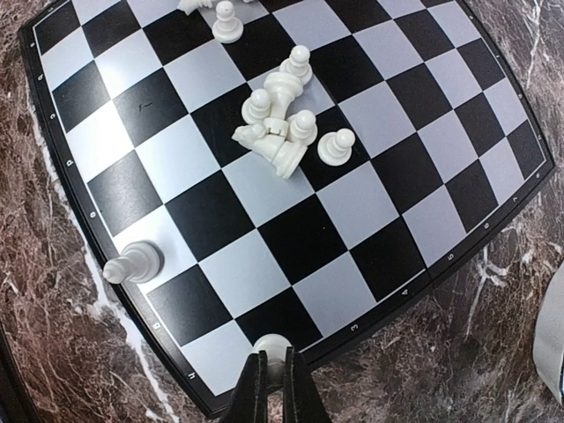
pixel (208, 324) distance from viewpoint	5.3 inches
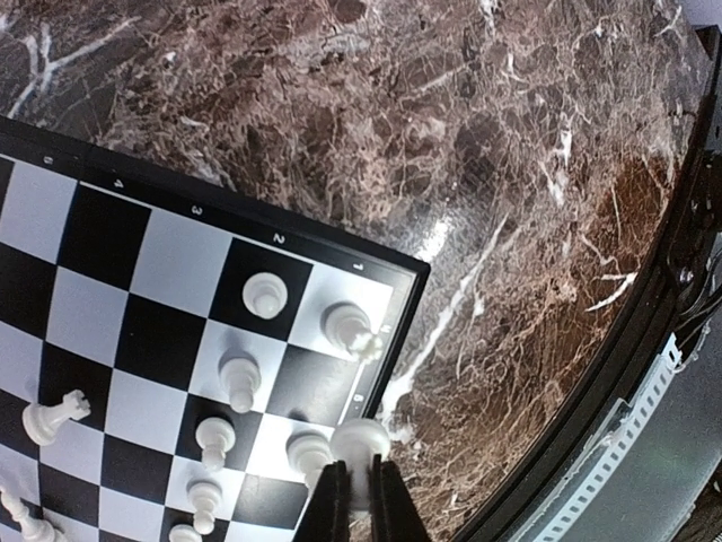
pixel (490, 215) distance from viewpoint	7.0 inches
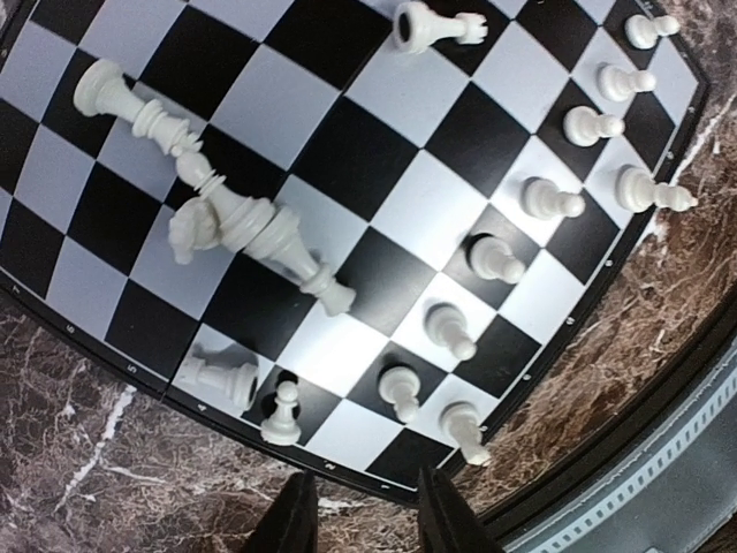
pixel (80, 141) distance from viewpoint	4.4 inches
